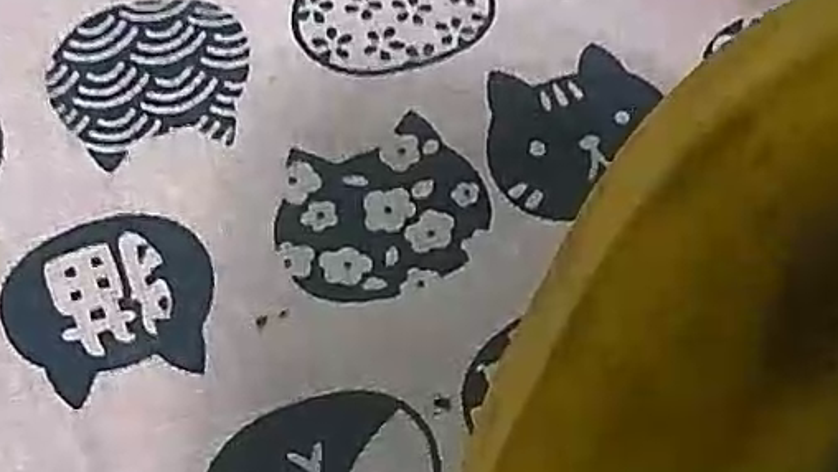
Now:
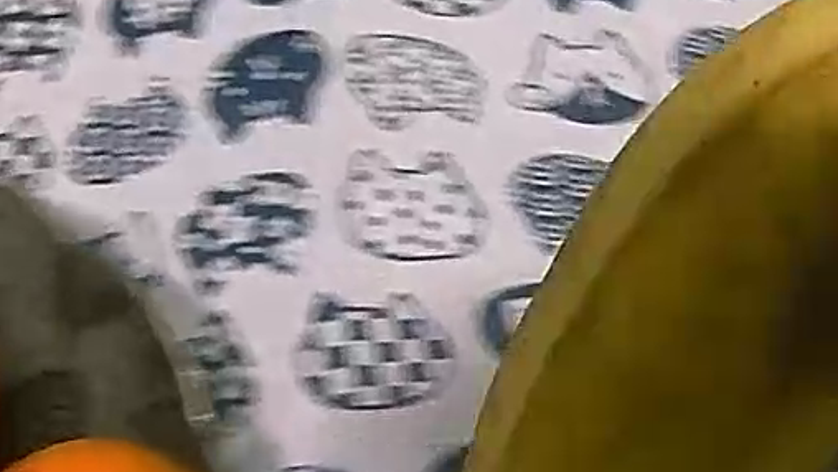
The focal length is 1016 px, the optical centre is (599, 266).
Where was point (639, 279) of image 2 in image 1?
moved
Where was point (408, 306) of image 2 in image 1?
out of view
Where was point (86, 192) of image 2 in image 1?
out of view
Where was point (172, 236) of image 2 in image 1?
out of view
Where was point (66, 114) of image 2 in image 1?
out of view
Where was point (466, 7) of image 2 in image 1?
out of view
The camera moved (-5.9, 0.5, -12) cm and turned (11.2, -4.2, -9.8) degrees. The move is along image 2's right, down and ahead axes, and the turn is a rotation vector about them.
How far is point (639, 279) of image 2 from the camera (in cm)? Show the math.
Same point in image 1: it moved, so can't triangulate
Estimated depth ≈ 8.8 cm
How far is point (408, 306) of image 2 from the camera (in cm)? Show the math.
Same point in image 1: out of view, so can't triangulate
Estimated depth ≈ 27.2 cm
